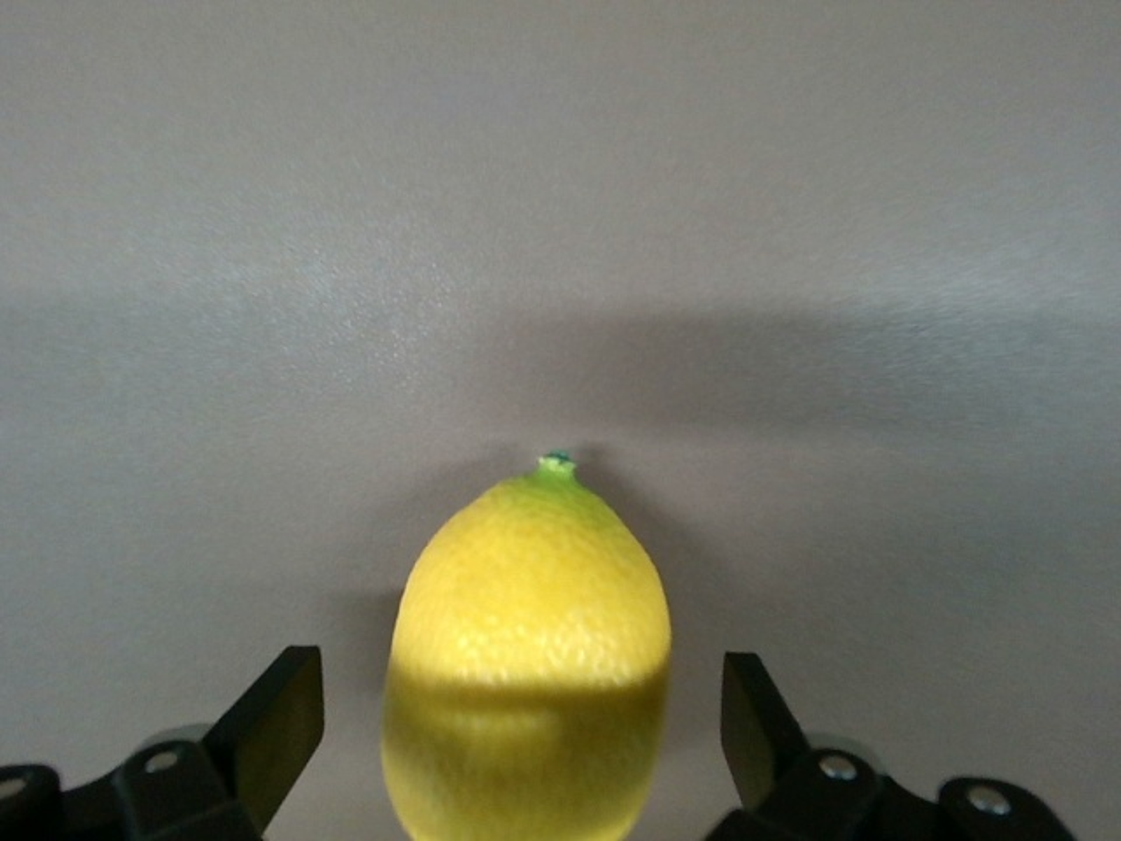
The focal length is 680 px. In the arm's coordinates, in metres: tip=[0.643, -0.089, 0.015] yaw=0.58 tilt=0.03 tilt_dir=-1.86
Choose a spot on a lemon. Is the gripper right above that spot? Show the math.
Lemon: at (528, 659)
Going straight down, the gripper lands at: (523, 684)
Offset right in the picture ≈ 0.005 m
Offset up in the picture ≈ 0.022 m
Picture right, in the arm's axes = (cos(yaw), sin(yaw)) = (cos(0.58), sin(0.58)) = (0.836, 0.548)
Picture up, in the arm's axes = (-sin(yaw), cos(yaw)) = (-0.548, 0.836)
Move = offset right · picture right + offset up · picture up = 0.005 · (0.836, 0.548) + 0.022 · (-0.548, 0.836) = (-0.008, 0.021) m
Goal = tip + move = (0.643, -0.089) + (-0.008, 0.021) = (0.635, -0.068) m
Distance to move = √((-0.008)² + 0.021²) = 0.022 m
Lined up (within 0.02 m)? 0.022 ≥ 0.02, so no
